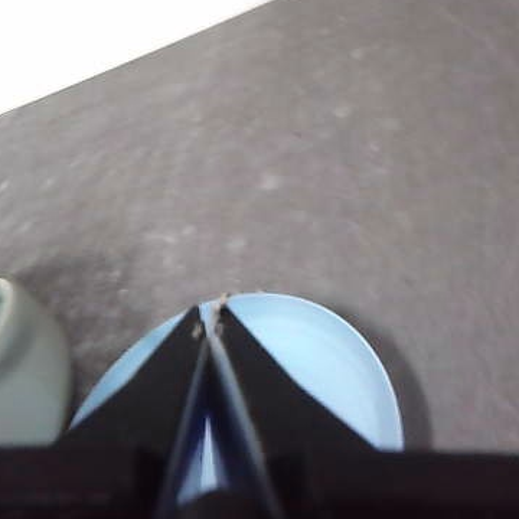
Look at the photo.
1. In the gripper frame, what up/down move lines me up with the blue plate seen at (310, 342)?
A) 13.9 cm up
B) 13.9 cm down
B) 13.9 cm down
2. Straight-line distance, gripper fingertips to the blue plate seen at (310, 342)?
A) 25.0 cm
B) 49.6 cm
A) 25.0 cm
